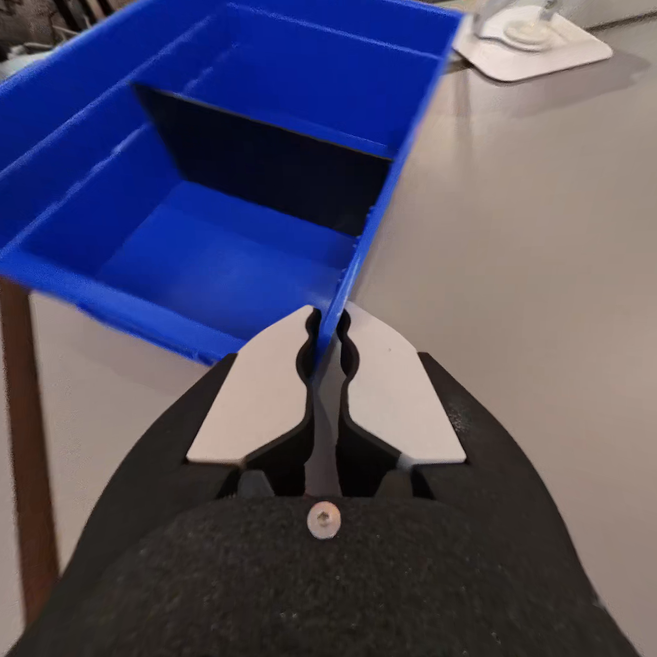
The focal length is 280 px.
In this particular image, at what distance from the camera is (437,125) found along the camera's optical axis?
1.041 feet

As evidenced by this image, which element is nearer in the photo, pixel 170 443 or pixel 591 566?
pixel 170 443

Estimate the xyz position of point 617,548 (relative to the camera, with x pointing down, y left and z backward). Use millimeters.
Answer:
(129, -170, -162)

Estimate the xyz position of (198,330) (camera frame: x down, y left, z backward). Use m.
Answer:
(0.001, 0.065, -0.138)

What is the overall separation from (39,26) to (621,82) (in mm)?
2722

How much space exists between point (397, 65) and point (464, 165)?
0.379 ft

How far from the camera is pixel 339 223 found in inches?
9.19

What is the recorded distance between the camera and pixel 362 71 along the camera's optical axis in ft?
0.810

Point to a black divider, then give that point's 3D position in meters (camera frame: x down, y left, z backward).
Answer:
(270, 170), at (-0.122, 0.045, -0.213)

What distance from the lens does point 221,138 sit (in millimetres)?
203

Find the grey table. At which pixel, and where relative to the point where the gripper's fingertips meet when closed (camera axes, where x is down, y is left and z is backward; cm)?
(515,284), offset (-2.7, -16.0, -9.1)

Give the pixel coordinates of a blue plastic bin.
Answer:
(419,106)

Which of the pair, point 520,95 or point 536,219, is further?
point 520,95

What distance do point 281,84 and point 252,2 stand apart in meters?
0.056

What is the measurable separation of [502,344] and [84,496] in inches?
11.66

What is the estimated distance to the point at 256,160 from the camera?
20.9 cm

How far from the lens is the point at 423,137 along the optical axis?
308 millimetres

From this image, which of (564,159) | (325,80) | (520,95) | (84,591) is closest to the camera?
(84,591)

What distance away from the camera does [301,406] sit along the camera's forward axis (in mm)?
75

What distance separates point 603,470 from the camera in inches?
7.02
